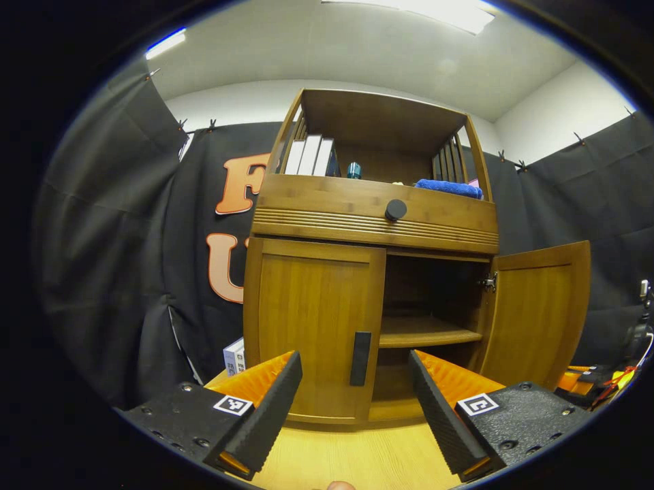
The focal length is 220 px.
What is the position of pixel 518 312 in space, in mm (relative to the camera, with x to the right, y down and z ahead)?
(378, 157, 289)

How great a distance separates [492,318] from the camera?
0.36 m

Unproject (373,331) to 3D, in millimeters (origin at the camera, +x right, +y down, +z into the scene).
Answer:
(89, 195, 395)

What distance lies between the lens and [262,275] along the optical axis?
1.361 feet

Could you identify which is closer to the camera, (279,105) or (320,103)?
(320,103)

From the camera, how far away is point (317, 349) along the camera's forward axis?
39.1 centimetres

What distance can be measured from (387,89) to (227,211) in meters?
1.99

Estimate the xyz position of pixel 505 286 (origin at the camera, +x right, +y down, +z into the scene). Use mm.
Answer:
(382, 104, 348)

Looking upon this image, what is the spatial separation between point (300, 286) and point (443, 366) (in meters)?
0.33

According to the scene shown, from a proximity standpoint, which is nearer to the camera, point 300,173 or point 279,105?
point 300,173

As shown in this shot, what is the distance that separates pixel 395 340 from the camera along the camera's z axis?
0.42 m

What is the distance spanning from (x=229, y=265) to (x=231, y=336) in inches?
14.34

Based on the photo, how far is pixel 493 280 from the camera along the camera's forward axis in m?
0.38

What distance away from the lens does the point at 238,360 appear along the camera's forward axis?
0.50 meters

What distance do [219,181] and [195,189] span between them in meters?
0.15

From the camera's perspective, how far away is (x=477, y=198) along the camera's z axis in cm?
43.8

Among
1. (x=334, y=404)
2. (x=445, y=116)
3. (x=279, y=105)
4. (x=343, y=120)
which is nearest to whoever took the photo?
(x=334, y=404)

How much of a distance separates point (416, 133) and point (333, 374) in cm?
95.2

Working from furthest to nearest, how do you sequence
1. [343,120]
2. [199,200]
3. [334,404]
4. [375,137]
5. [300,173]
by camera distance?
[199,200]
[375,137]
[343,120]
[300,173]
[334,404]

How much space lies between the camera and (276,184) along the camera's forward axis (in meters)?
0.45

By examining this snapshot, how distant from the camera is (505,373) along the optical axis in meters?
0.26

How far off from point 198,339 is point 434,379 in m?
1.11

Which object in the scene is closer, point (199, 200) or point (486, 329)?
point (486, 329)
